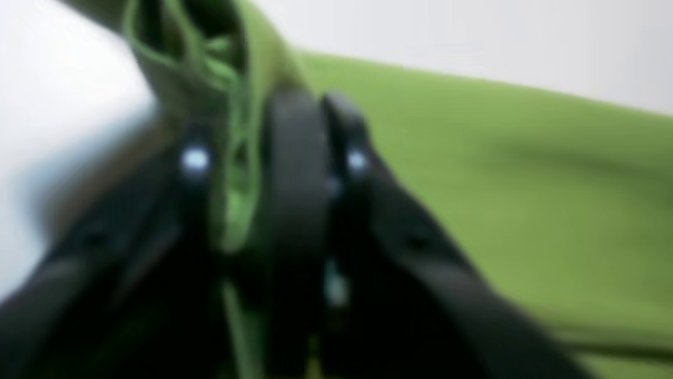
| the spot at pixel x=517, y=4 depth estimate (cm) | 26.3 |
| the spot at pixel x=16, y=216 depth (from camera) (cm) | 19.7 |
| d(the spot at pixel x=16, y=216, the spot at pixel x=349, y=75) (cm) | 11.2 |
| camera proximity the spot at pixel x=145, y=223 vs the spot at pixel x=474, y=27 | spot at pixel x=145, y=223 |
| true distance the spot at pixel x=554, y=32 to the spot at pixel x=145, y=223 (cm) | 21.1 |
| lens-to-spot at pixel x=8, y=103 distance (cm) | 21.0 |
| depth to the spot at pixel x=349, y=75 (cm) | 21.6 |
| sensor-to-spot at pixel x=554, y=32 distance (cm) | 26.2 |
